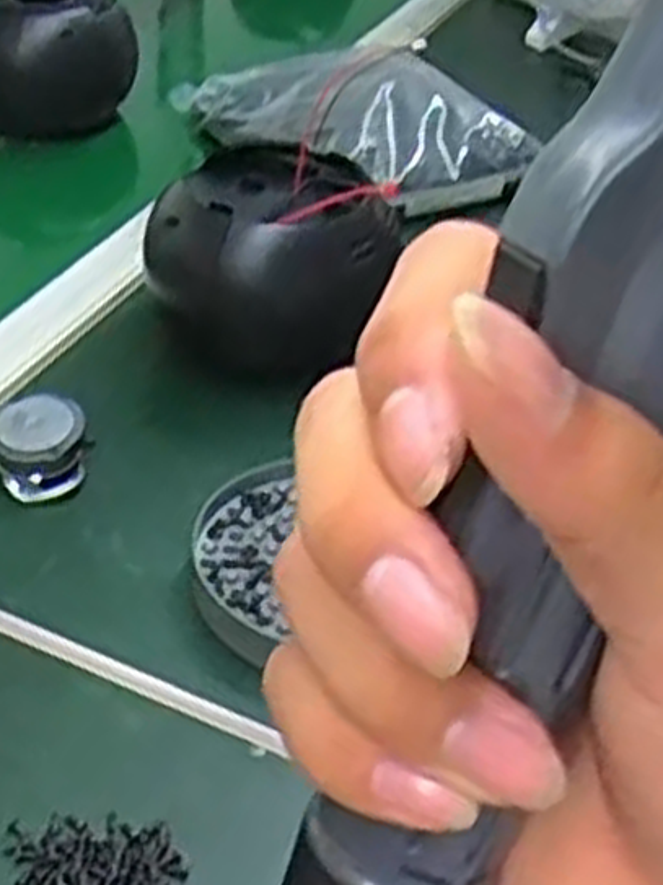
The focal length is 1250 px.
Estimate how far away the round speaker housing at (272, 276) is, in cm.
67.0
